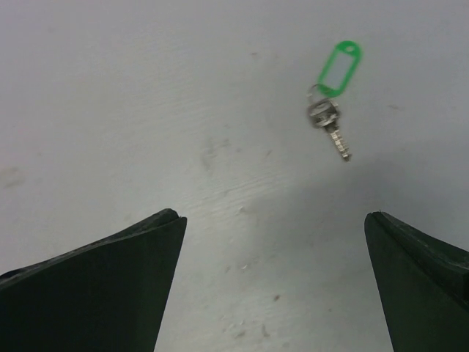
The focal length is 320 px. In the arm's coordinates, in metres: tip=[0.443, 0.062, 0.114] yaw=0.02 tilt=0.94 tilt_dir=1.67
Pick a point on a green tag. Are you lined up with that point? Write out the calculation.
Green tag: pixel (344, 58)
Spot straight below the gripper: (288, 206)
Offset right in the image ≈ 0.046 m
Offset up in the image ≈ 0.120 m
Image right, in the arm's axes = (cos(yaw), sin(yaw)) = (cos(0.02), sin(0.02)) = (1.000, 0.020)
Image up, in the arm's axes = (-sin(yaw), cos(yaw)) = (-0.020, 1.000)
Move = offset right × image right + offset up × image up = 0.046 × (1.000, 0.020) + 0.120 × (-0.020, 1.000) = (0.044, 0.121) m
Target = tip + move = (0.443, 0.062) + (0.044, 0.121) = (0.487, 0.183) m
Distance to move = √(0.044² + 0.121²) = 0.129 m
Lined up (within 0.02 m)? 0.129 ≥ 0.02, so no
